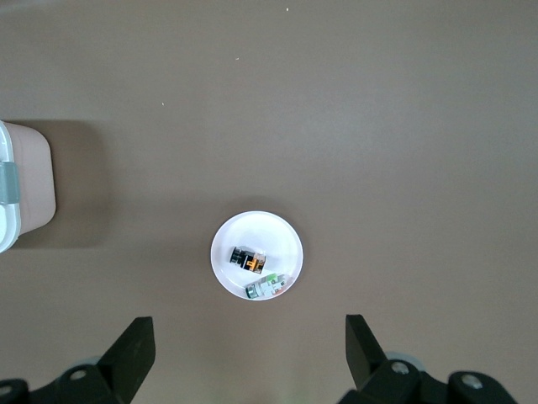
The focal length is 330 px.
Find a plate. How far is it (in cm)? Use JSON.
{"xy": [264, 233], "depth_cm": 65.4}
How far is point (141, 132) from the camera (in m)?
0.635
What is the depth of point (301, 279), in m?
0.672
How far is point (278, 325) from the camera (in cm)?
68.7
